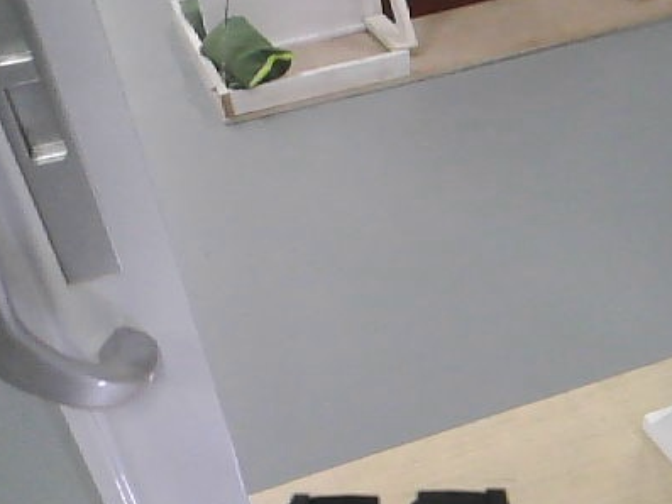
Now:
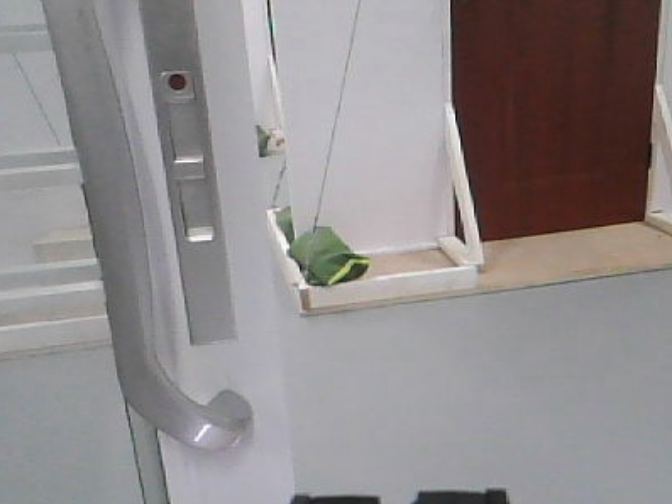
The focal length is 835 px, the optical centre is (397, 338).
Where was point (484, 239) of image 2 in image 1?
[415, 14]
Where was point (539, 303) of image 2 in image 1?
[478, 87]
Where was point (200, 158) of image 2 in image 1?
[28, 55]
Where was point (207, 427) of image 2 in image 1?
[105, 384]
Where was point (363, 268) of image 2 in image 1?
[285, 63]
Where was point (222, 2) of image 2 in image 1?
out of view
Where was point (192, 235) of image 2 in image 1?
[39, 155]
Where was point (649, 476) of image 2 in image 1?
[598, 269]
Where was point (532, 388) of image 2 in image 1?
[476, 185]
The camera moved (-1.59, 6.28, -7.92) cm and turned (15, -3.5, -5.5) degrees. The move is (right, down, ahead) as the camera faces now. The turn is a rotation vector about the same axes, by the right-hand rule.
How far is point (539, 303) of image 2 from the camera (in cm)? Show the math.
Match in image 1: (478, 87)
Lens distortion: small
With the camera's turn undone = (478, 87) rotated by (-15, 3.5, 5.5) degrees = (538, 322)
Parallax in y = 322 - 303 = 19 px
Pixels from centre = 322 - 338 = -16 px
Depth = (focal length * move down - pixels from centre * move ahead) / parallax = (835 * 6.28 - (-16) * (-7.92)) / 19 = (5243.8 - 126.72) / 19 = 5117.08 / 19 = 269.3 cm
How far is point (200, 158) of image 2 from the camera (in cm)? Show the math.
Match in image 1: (28, 55)
Lens distortion: small
With the camera's turn undone = (28, 55) rotated by (-15, 3.5, 5.5) degrees = (122, 259)
Parallax in y = 259 - 158 = 101 px
Pixels from centre = 259 - 338 = -79 px
Depth = (focal length * move down - pixels from centre * move ahead) / parallax = (835 * 6.28 - (-79) * (-7.92)) / 101 = (5243.8 - 625.68) / 101 = 4618.12 / 101 = 45.7 cm
